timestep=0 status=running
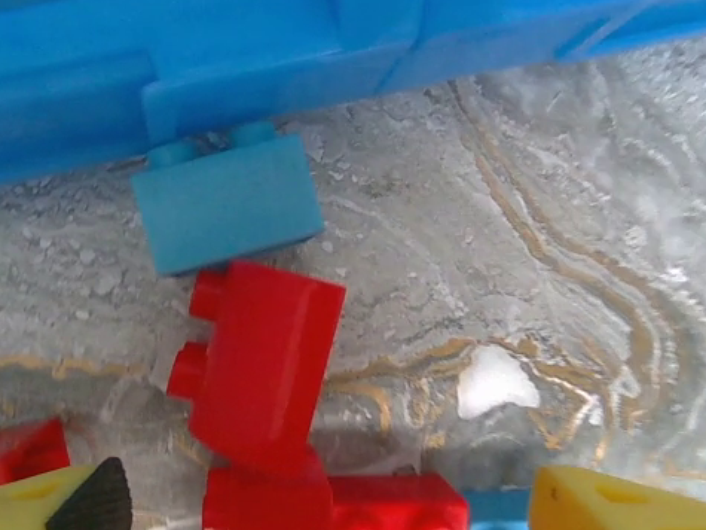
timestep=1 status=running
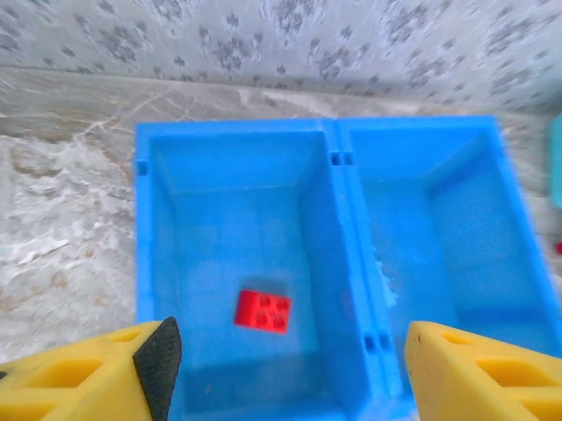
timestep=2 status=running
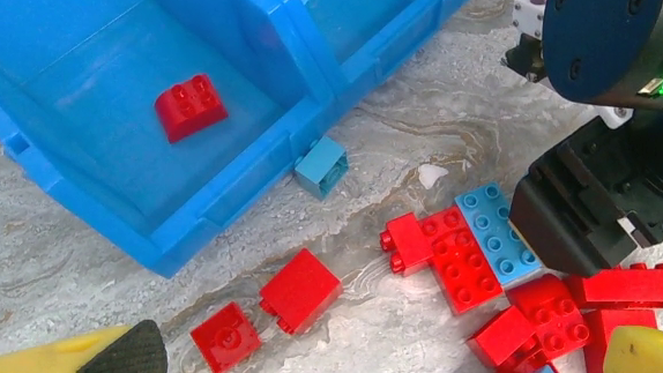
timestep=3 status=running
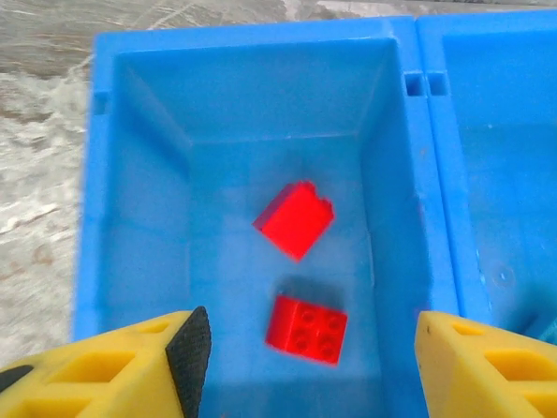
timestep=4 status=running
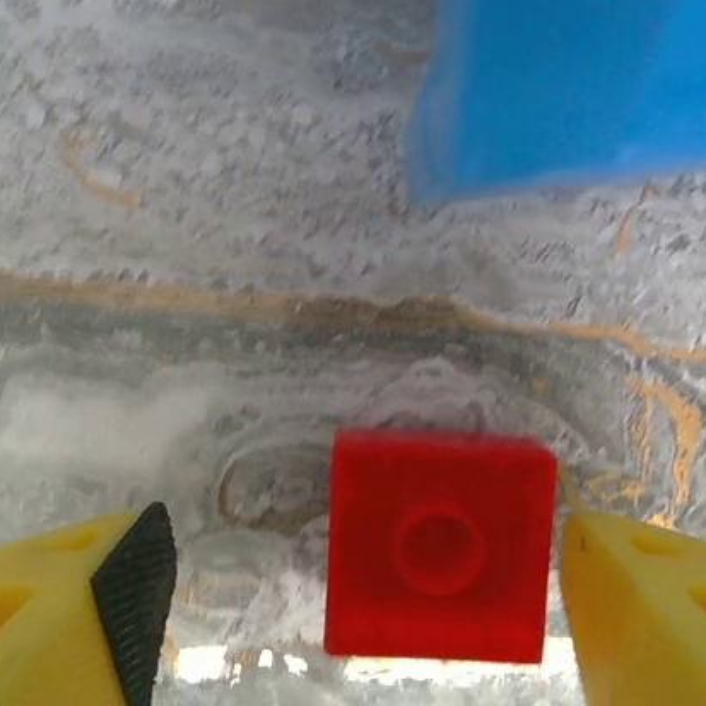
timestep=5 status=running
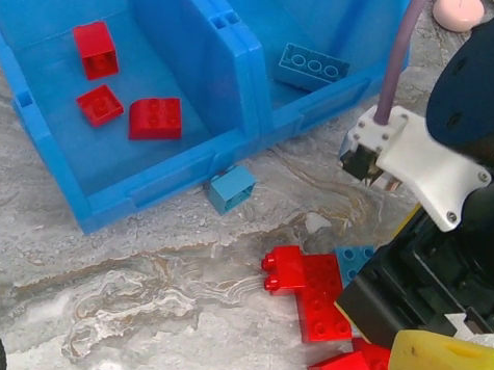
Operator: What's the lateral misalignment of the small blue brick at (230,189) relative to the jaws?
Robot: right 3.0 cm
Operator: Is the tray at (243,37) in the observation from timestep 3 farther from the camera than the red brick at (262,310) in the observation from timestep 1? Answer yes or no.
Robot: no
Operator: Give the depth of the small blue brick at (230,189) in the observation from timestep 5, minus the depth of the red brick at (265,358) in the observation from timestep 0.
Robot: 22.6 cm
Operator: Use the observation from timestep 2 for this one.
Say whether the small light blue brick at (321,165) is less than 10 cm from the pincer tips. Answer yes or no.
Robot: no
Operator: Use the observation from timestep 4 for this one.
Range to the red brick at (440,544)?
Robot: 9.6 cm
